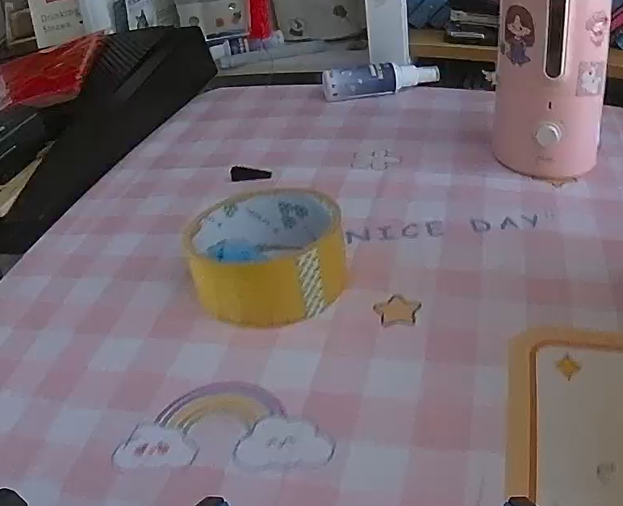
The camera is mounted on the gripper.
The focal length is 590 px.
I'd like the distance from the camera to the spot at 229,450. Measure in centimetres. 26.1 centimetres
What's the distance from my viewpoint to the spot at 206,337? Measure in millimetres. 326 millimetres
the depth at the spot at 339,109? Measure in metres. 0.577 metres
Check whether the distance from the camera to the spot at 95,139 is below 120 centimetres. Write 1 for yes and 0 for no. 1
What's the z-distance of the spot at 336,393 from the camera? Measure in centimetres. 28.2 centimetres
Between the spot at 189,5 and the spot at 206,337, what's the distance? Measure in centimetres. 64.2 centimetres
